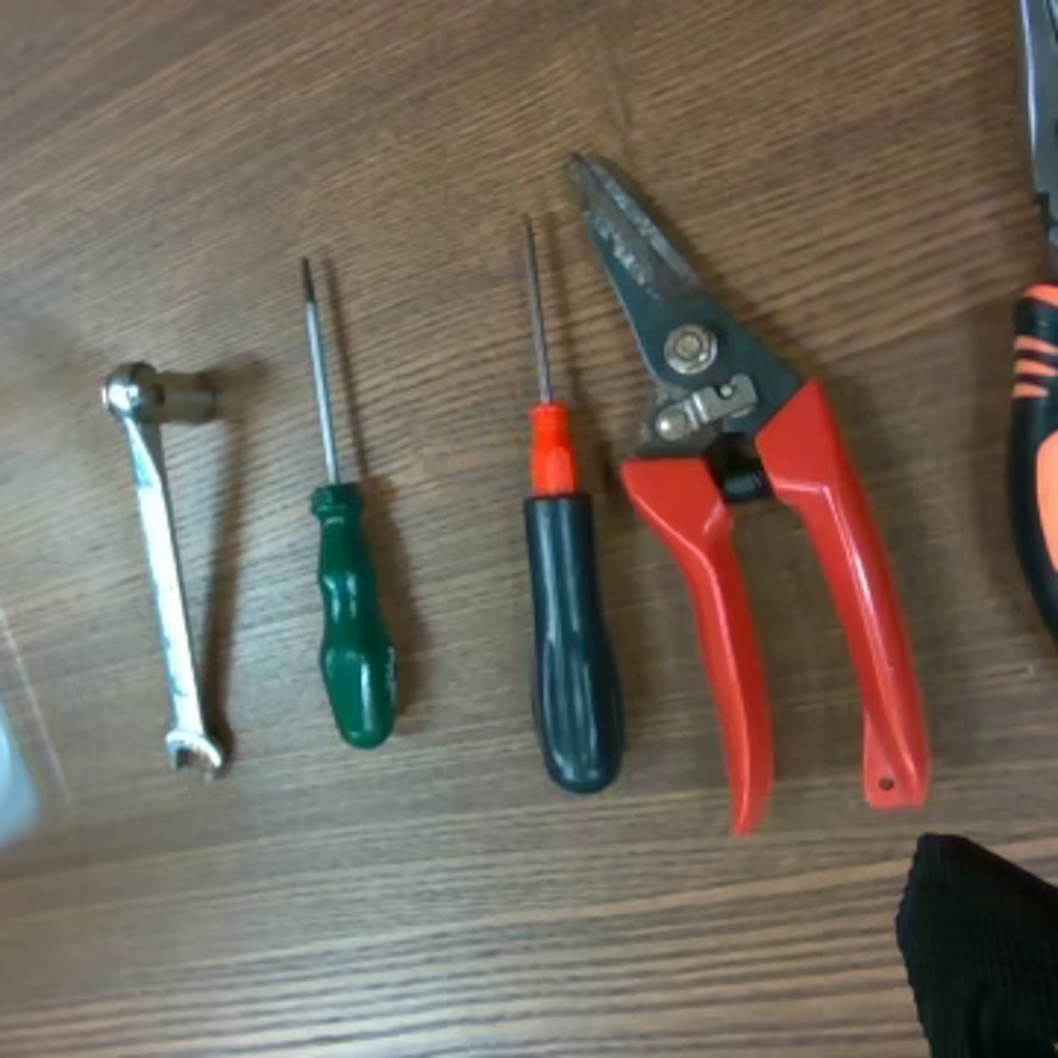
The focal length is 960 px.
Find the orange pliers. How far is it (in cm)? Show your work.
Location: (736, 439)
Endpoints: (642, 513), (844, 450)
Size in pixels = sqrt((844 - 642)^2 + (513 - 450)^2) = 212 px
True size ≈ 4.7 cm
Depth = focal length * true size / size in pixels = 960 * 4.7 / 212 = 21.3 cm
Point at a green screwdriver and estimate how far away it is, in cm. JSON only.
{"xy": [360, 650], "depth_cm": 25.7}
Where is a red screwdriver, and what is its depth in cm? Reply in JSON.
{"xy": [574, 689], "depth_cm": 23.5}
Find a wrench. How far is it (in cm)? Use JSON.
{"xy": [148, 398], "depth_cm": 26.3}
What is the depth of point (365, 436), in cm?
27.2
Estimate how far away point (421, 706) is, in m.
0.271
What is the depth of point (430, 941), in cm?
27.5
